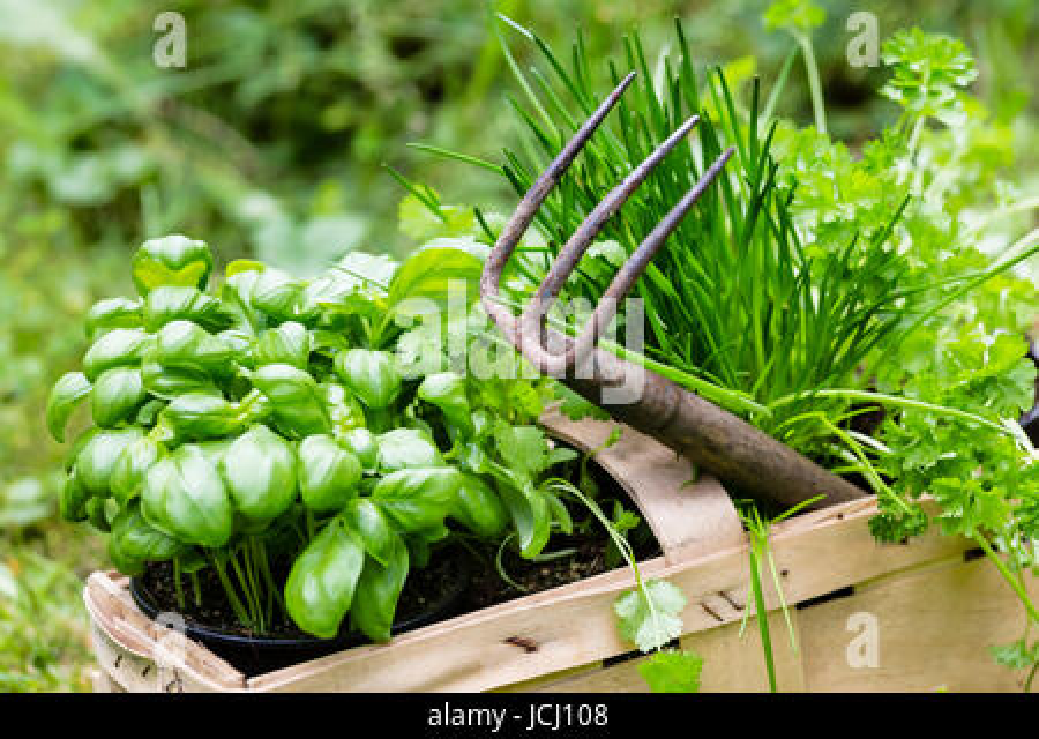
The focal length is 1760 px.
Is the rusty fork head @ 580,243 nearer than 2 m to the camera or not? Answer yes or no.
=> Yes.
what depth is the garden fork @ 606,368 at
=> Approximately 0.698 m.
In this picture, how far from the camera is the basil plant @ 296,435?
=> Approximately 0.713 m.
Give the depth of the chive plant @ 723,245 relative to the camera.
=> Approximately 0.789 m.
